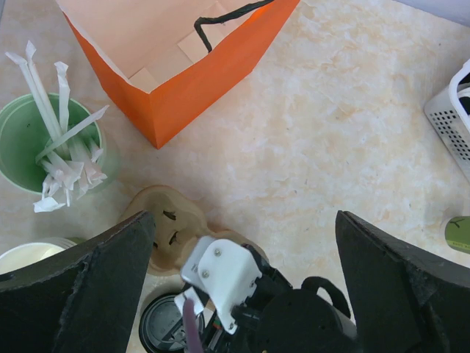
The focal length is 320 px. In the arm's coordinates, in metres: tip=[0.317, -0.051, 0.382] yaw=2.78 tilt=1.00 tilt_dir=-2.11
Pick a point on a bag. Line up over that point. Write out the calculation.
Bag: at (129, 36)
Going straight down, the gripper lands at: (187, 212)
Error right in the image ≈ -0.079 m
Error up in the image ≈ 0.212 m
Image right, in the arm's axes = (cos(yaw), sin(yaw)) = (cos(2.78), sin(2.78)) = (-0.935, 0.354)
Image up, in the arm's axes = (-sin(yaw), cos(yaw)) = (-0.354, -0.935)
Move = error right × image right + error up × image up = -0.079 × (-0.935, 0.354) + 0.212 × (-0.354, -0.935) = (-0.001, -0.226) m
New position = tip + move = (0.317, -0.051) + (-0.001, -0.226) = (0.316, -0.277) m
Distance to move = √((-0.001)² + (-0.226)²) = 0.226 m
Lined up to begin with (within 0.02 m)? 0.226 ≥ 0.02, so no
